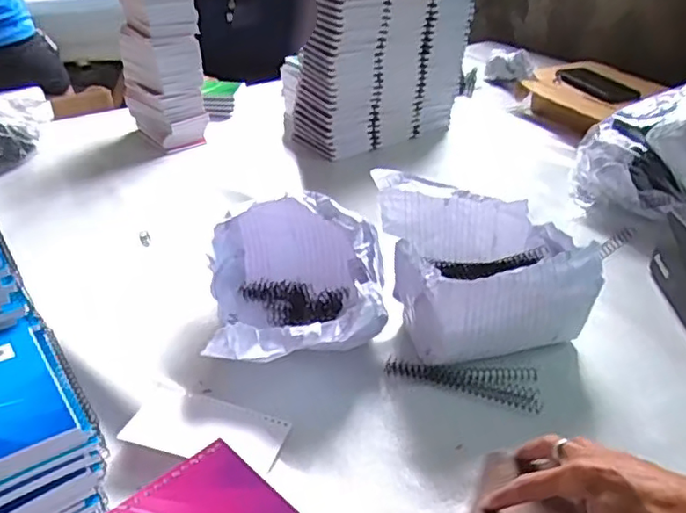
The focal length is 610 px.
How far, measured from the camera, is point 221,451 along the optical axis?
38.5 cm

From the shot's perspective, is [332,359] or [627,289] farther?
[627,289]

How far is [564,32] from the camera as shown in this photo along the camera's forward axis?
5.889ft

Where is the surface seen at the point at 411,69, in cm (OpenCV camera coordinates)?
(12.4, -33.9, 110.4)

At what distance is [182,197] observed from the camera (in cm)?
95.0

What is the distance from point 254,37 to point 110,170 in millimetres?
746

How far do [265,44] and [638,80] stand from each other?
94.3 centimetres

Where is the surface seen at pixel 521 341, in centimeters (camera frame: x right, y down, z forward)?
(17.8, 8.5, 60.9)

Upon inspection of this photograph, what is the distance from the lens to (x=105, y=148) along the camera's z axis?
1122 millimetres

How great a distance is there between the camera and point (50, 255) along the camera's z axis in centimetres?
78.1

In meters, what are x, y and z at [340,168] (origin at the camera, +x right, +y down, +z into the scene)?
(-0.004, -0.159, 1.091)

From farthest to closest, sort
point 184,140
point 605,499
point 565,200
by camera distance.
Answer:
point 184,140 → point 565,200 → point 605,499

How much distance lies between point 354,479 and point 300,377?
0.445ft

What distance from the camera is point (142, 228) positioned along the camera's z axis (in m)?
0.861

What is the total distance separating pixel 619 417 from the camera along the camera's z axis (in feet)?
1.868

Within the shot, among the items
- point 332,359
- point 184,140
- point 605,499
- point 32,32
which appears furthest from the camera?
point 32,32

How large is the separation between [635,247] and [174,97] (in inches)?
30.23

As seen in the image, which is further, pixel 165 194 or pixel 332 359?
pixel 165 194

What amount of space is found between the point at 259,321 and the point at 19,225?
44.0 cm

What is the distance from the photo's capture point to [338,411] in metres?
0.574

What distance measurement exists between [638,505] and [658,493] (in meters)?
0.013

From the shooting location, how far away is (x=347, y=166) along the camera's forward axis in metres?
1.098

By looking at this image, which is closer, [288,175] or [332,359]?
[332,359]
